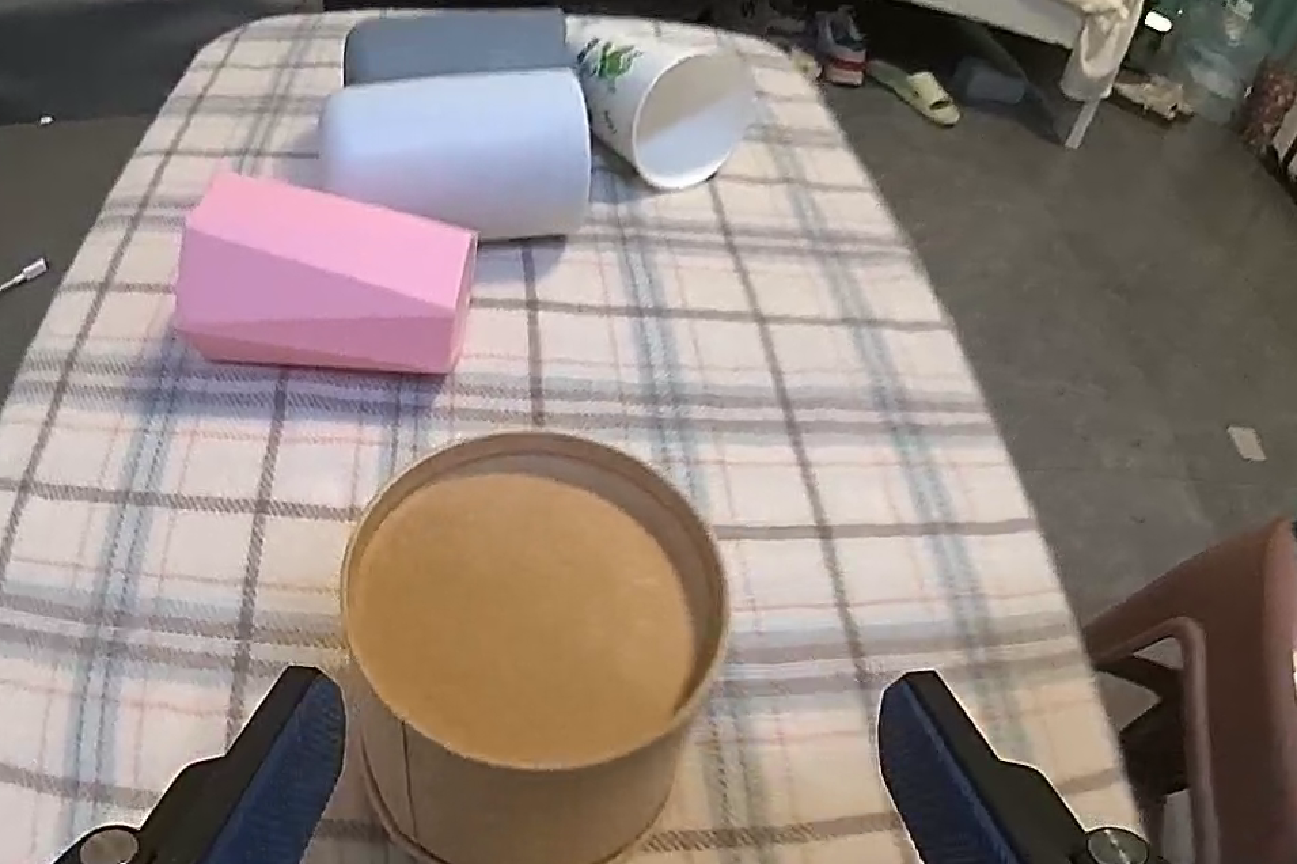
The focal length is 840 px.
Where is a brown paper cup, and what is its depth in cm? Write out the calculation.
Location: (528, 666)
Edge pixels: (349, 658), (720, 658)
Size in the image = 720 - 349 = 371 px
Actual size ≈ 6.8 cm
Distance = focal length * actual size / size in the image = 840 * 6.8 / 371 = 15.4 cm
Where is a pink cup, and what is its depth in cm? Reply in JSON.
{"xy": [322, 275], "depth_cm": 25.5}
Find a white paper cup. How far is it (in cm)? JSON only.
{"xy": [675, 102], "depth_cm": 36.2}
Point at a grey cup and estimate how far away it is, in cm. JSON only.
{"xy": [458, 44], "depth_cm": 33.4}
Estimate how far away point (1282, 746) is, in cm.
31.7
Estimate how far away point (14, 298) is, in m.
0.567
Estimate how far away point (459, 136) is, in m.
0.296
